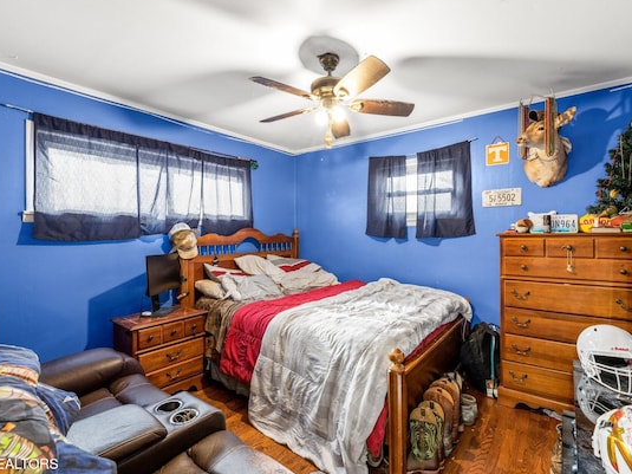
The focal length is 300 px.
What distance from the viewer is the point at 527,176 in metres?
2.71

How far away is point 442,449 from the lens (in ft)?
6.02

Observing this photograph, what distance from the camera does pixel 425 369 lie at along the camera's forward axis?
2041mm

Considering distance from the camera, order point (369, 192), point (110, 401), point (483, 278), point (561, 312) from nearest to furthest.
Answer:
point (110, 401) → point (561, 312) → point (483, 278) → point (369, 192)

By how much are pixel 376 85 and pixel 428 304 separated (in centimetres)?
190

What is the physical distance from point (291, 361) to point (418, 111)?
2.62 m

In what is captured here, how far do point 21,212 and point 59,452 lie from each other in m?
2.32

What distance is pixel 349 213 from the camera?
13.0 feet

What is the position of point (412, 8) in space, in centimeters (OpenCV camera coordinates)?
(53, -123, 158)

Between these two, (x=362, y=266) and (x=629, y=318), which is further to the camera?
(x=362, y=266)

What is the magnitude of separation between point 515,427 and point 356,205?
8.90 feet

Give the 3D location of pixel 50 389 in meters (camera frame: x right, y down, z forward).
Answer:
(-0.93, 0.54, 1.11)

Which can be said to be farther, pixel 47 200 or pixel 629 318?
pixel 47 200

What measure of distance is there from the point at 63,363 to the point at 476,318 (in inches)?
132

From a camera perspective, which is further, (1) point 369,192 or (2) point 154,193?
(1) point 369,192

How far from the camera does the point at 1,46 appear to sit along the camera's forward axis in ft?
6.55

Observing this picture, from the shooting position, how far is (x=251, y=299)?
289 centimetres

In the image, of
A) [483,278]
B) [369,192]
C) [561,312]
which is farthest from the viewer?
[369,192]

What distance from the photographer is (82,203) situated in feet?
8.45

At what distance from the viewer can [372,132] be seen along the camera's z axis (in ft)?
12.0

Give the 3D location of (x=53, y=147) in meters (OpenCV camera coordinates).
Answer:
(-2.03, -0.70, 2.43)

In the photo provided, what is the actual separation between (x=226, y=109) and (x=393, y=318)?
2497 millimetres

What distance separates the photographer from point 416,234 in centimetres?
338
